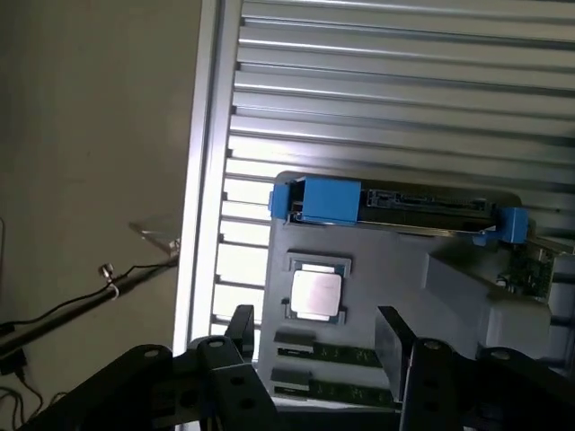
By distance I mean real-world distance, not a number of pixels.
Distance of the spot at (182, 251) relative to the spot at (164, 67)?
42.0 in
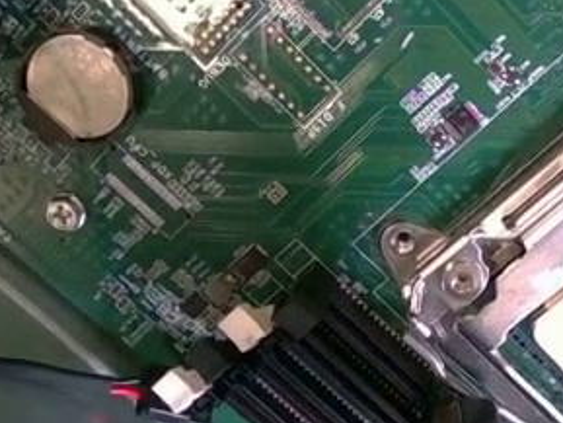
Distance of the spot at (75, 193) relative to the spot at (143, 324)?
1.2 in
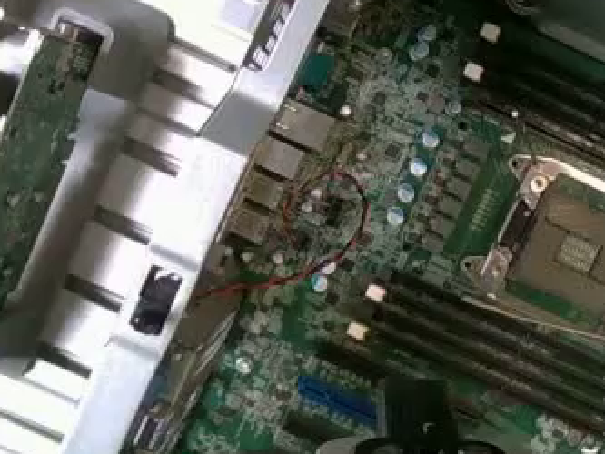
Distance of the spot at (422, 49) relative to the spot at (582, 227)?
4.6 in
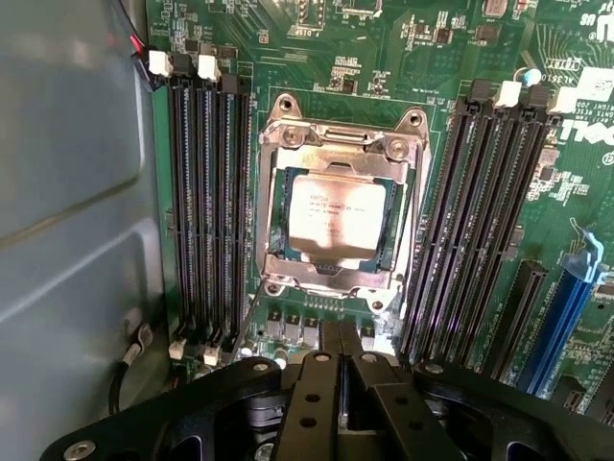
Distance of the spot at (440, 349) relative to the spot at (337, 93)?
5.5 in
